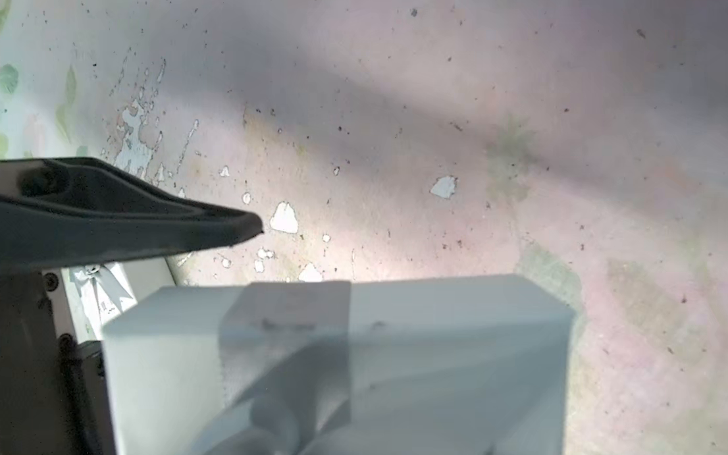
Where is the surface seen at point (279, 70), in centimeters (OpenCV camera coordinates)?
(-4.8, -8.1, 25.0)

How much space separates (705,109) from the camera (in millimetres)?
164

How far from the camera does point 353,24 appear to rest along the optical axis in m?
0.224

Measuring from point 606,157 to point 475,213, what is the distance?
54 mm

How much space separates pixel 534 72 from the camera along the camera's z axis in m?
0.188

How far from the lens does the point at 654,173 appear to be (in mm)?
173

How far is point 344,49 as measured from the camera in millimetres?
228

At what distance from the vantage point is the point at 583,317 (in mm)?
192

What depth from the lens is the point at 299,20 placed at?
0.784 ft

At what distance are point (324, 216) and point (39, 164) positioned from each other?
15.0 centimetres

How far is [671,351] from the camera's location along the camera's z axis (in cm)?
17.8

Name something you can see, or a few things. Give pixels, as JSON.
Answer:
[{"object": "grey ribbon bow", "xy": [299, 454]}]

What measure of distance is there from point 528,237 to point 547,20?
0.265 ft

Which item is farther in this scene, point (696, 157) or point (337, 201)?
point (337, 201)

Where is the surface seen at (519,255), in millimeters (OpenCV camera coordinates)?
(67, 12, 201)

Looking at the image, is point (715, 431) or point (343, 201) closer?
point (715, 431)

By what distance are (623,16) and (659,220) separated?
7.1cm

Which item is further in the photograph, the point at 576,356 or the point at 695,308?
the point at 576,356
